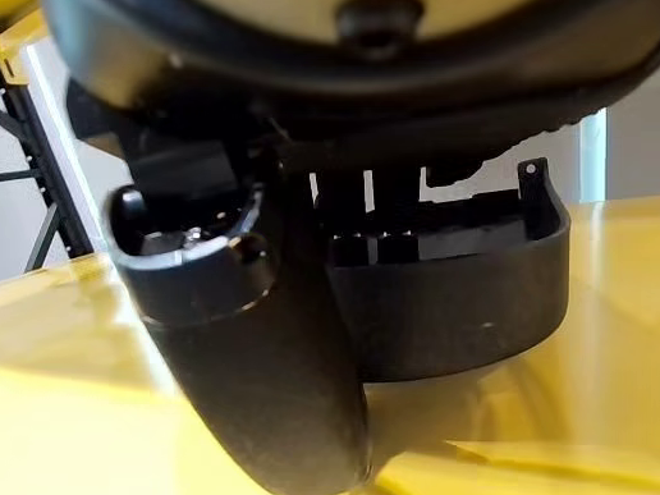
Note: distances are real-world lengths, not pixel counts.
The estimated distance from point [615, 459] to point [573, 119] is 4.1 in.
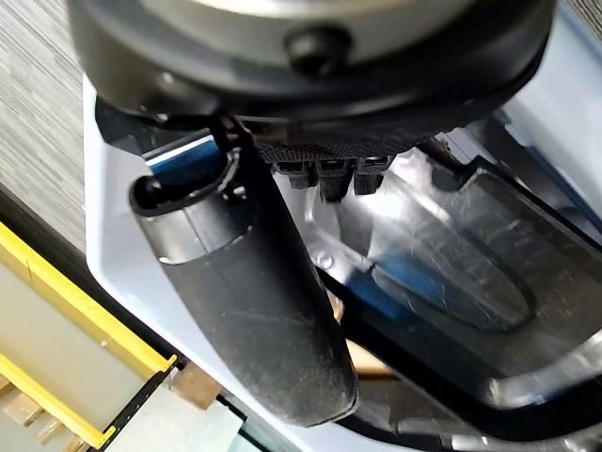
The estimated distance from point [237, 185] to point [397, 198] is 5.2 in.
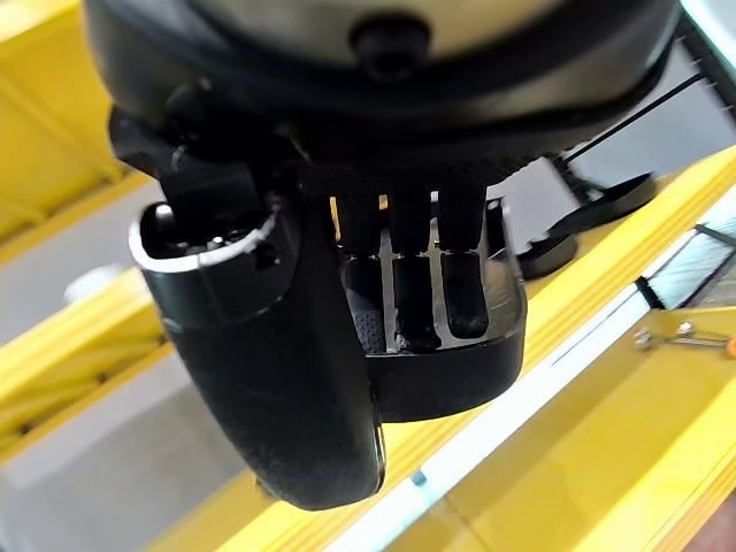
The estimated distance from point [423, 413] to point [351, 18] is 3.4 in.
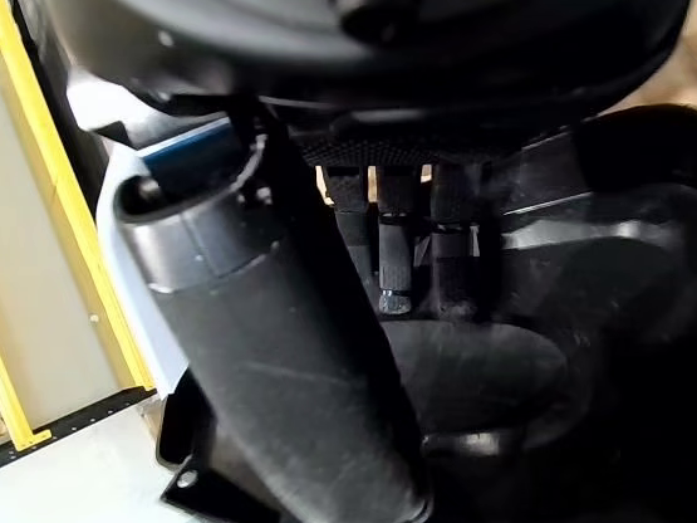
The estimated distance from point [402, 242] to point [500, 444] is 2.8 in.
